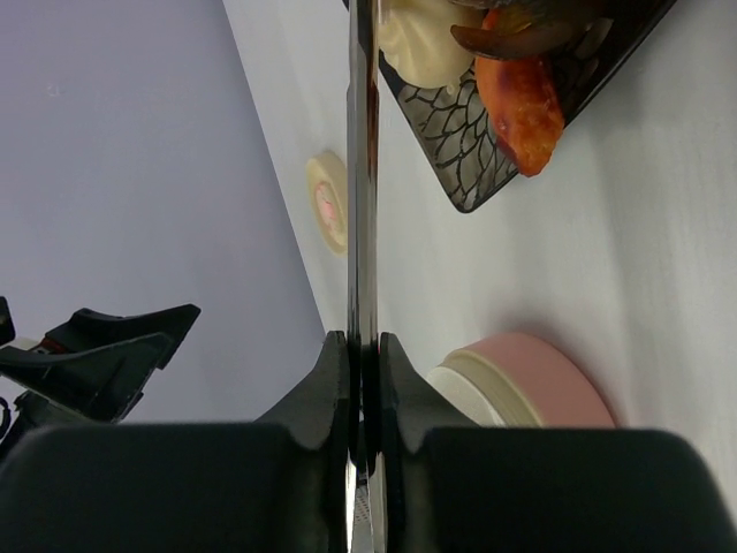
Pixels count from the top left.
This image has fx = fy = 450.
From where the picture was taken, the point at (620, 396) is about 217mm away.
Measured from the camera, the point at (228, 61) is 763mm away.
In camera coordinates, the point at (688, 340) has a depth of 175mm.
